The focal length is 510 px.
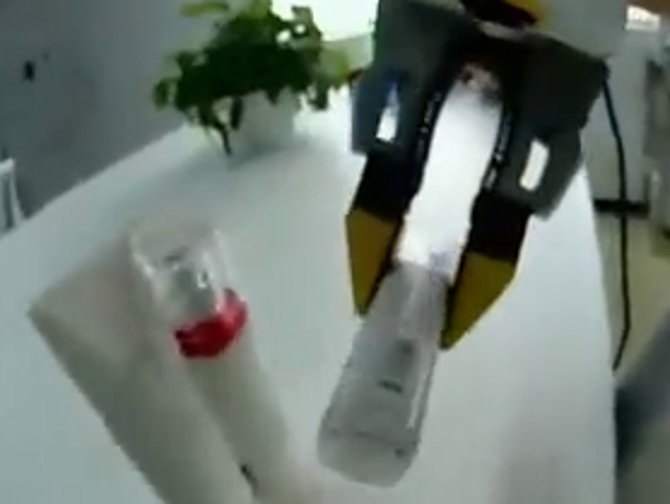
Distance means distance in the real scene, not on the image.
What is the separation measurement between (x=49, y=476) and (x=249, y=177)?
0.635 metres

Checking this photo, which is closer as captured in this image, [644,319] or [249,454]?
[249,454]

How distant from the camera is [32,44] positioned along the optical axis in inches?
106.67

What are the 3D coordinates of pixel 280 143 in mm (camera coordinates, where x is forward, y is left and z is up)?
(1053, 110, 229)

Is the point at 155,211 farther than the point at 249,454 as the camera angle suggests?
Yes

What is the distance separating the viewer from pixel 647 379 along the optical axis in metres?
0.274

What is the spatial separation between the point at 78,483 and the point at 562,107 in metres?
0.377

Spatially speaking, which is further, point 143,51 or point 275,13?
point 143,51

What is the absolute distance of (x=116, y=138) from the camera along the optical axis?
2.935 meters

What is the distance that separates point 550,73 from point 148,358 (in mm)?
183

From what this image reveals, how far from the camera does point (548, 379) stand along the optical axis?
1.063ft

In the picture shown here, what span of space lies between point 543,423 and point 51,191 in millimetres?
3671

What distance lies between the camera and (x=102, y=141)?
9.722ft

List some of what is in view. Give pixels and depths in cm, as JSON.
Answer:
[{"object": "potted plant", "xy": [242, 63], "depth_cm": 93.3}]

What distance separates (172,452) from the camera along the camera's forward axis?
18.8cm

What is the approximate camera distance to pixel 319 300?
470 millimetres

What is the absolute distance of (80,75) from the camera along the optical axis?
9.068ft

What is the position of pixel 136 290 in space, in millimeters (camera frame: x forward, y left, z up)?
(187, 76, -13)
